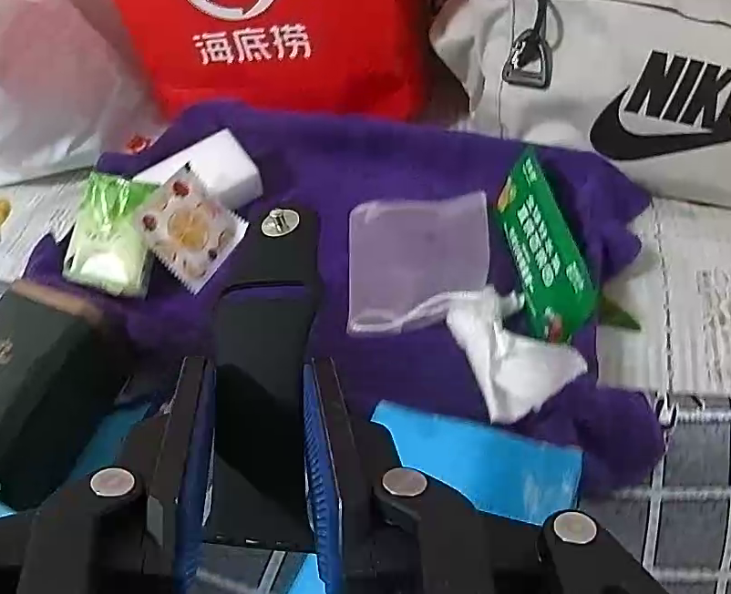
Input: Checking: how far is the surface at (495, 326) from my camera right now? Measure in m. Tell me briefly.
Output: Looks like 0.279 m.
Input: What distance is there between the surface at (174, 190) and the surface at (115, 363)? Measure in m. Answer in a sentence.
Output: I get 0.121 m.
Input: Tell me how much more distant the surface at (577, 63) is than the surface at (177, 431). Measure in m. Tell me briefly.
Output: by 0.223 m
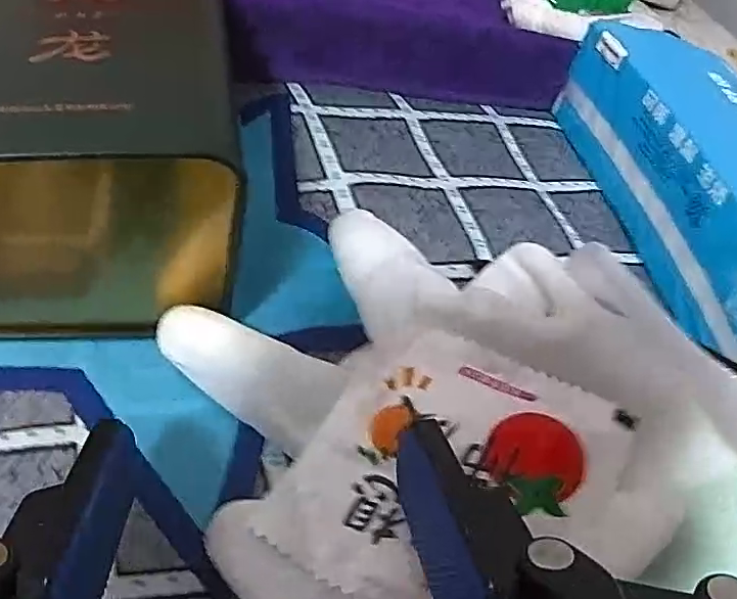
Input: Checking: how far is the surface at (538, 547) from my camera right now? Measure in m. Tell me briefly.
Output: Looks like 0.081 m.
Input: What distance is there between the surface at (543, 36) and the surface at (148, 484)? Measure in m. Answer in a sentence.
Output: I get 0.235 m.
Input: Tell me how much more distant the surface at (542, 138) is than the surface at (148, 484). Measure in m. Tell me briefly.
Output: by 0.133 m
